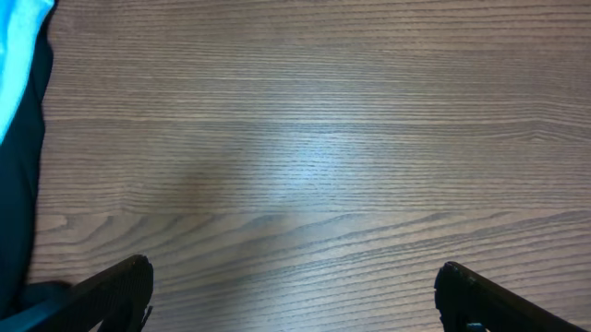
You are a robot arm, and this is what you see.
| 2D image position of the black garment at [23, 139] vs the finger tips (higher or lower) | higher |
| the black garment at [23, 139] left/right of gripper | left |
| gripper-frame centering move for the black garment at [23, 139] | left by 0.239m, then down by 0.021m |
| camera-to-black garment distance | 0.260m |
